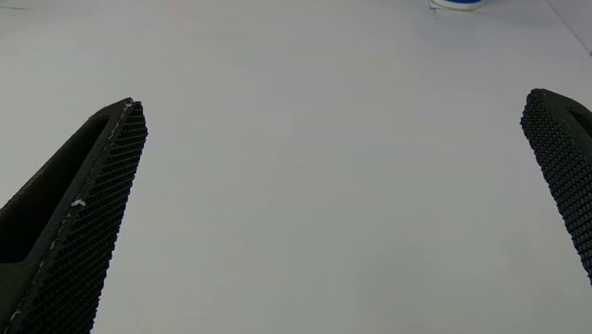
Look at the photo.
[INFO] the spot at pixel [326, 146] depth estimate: 33 cm
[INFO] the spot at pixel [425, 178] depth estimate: 31 cm
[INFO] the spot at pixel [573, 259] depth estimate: 27 cm
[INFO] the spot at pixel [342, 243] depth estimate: 27 cm
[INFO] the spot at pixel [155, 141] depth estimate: 32 cm
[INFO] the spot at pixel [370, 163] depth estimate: 32 cm
